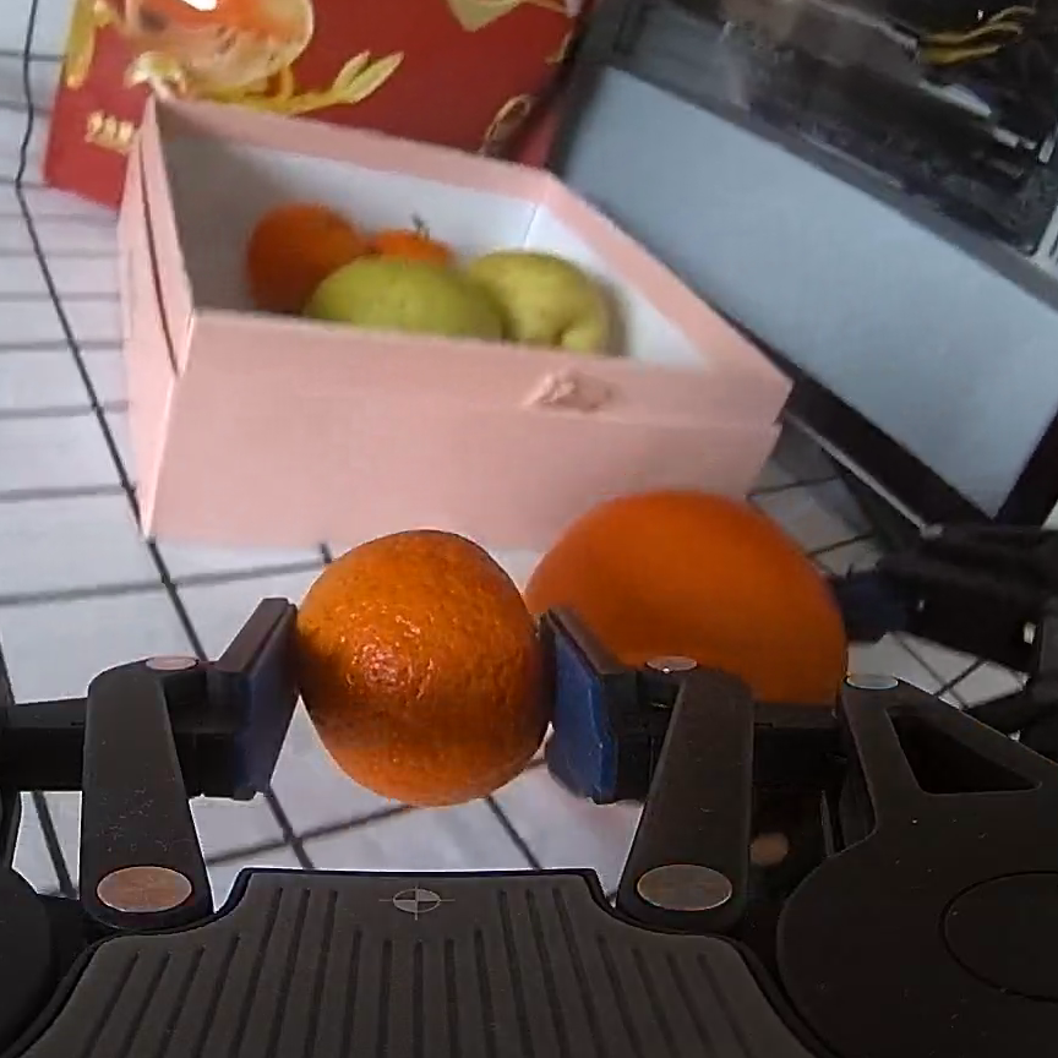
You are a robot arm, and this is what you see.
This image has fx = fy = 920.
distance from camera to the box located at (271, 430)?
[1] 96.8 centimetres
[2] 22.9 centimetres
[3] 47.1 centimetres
[2]
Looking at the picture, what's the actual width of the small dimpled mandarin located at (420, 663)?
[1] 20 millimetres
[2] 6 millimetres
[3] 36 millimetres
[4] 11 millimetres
[3]
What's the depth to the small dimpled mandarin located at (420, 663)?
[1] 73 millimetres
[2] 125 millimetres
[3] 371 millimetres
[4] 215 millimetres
[2]
